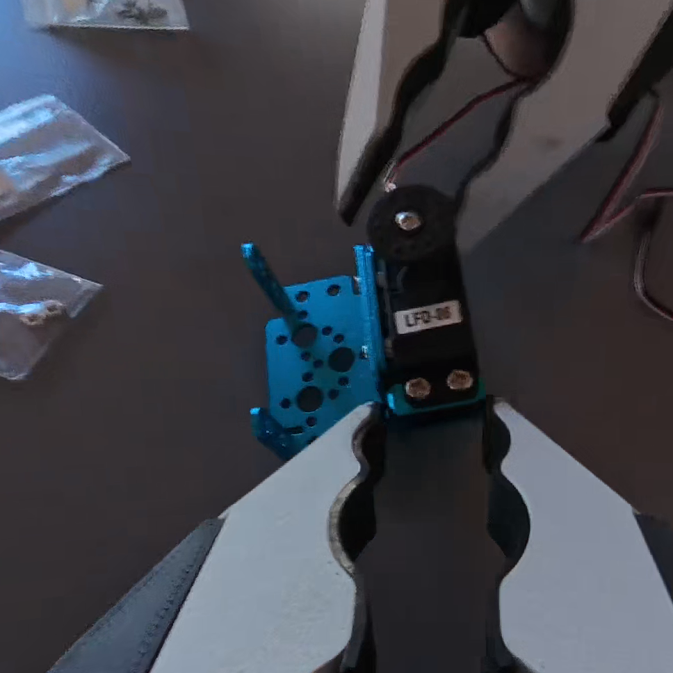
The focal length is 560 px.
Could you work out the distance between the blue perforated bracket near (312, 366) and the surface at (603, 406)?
Around 94 mm
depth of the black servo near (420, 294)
Around 139 mm
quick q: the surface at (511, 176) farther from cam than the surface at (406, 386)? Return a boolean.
True
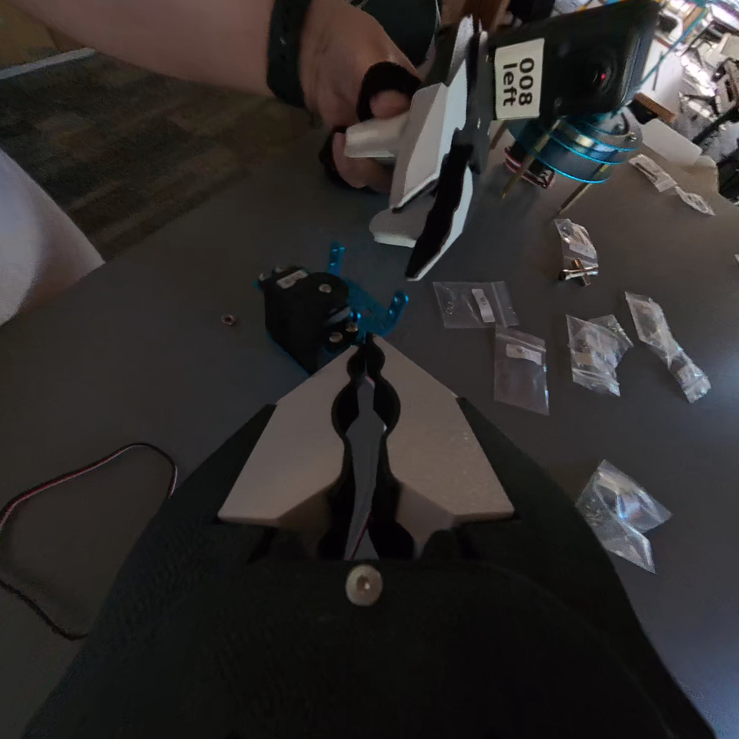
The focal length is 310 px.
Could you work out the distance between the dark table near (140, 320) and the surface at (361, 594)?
Around 176 mm
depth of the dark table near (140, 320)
Around 164 mm
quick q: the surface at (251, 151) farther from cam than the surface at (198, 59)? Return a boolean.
True
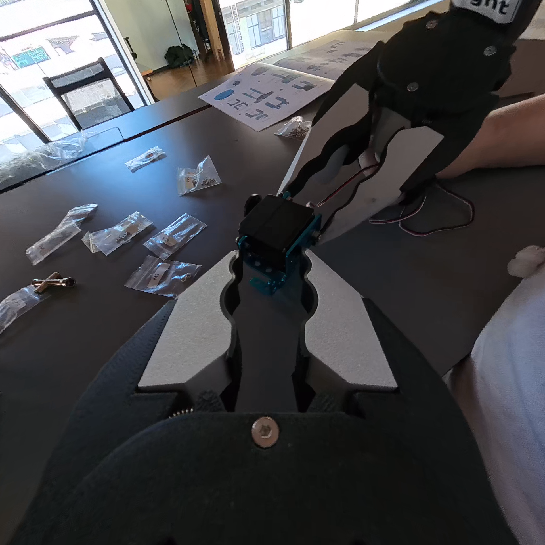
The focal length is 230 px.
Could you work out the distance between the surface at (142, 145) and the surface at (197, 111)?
Around 154 mm
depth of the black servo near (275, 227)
Around 148 mm
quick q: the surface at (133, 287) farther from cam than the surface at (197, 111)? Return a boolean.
False
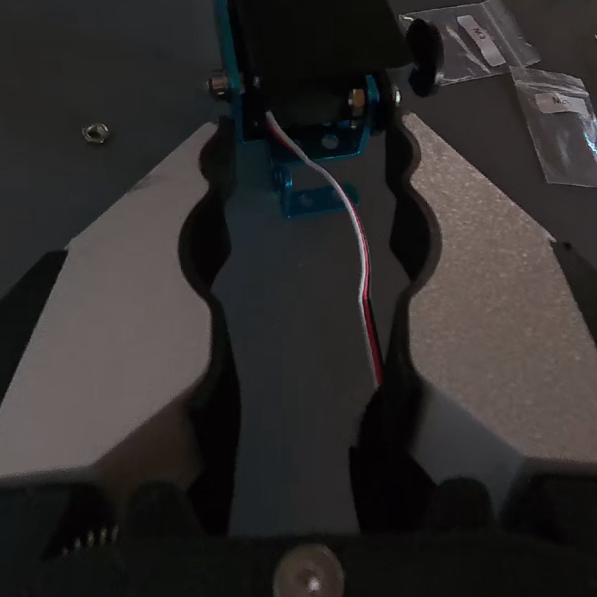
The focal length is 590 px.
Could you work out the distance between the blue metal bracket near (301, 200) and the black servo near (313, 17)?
Around 59 mm
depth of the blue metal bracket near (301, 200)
Around 178 mm
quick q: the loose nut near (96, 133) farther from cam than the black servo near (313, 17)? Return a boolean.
True
